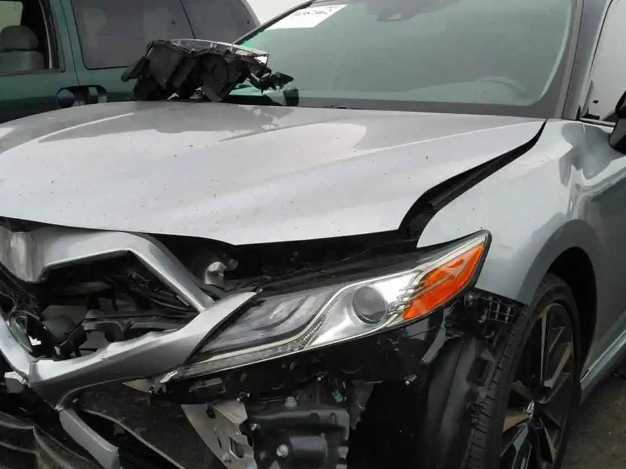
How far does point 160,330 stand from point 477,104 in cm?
137

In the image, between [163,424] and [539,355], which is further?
[539,355]

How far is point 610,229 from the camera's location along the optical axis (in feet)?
8.69

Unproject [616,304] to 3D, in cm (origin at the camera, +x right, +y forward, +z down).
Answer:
(108, 292, 25)

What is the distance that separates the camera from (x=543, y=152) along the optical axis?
232 centimetres

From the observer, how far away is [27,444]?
2.31 metres

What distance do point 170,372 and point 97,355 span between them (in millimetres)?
196

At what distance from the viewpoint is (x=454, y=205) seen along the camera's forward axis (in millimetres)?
1947

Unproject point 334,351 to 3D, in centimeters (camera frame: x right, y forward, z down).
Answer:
(5, 169, 24)

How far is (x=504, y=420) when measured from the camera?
7.08 feet

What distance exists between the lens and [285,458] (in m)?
1.70

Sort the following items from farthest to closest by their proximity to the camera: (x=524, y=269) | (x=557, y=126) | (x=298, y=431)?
(x=557, y=126)
(x=524, y=269)
(x=298, y=431)

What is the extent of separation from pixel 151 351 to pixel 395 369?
53cm

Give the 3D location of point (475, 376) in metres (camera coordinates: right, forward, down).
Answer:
(0.40, 2.01, 0.35)

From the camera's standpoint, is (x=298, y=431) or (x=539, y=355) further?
(x=539, y=355)

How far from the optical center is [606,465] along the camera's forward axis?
9.51 feet

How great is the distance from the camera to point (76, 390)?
178 cm

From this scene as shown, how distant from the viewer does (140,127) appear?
251cm

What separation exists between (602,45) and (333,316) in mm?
1746

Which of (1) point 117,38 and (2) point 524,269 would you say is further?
(1) point 117,38

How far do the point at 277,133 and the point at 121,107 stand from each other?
91 centimetres

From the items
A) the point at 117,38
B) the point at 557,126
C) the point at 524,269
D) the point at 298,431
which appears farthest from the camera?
the point at 117,38

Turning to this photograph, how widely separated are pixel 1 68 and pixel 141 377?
3.88 meters
